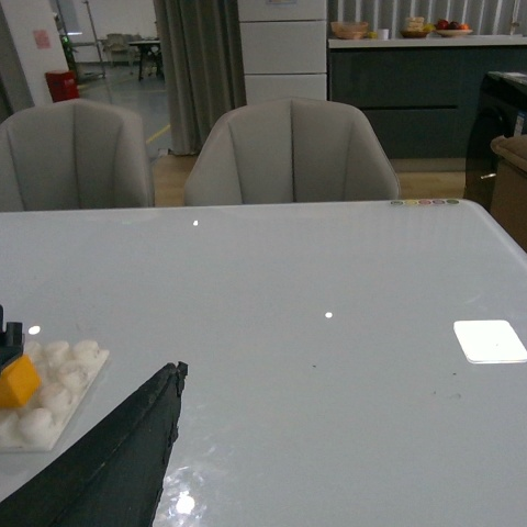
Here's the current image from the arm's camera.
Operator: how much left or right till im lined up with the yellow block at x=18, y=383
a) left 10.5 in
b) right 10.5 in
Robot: a
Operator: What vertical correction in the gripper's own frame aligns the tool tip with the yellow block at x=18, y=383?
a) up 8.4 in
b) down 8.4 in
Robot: b
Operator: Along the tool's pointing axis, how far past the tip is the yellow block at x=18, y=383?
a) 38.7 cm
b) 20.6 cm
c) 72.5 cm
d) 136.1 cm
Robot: b
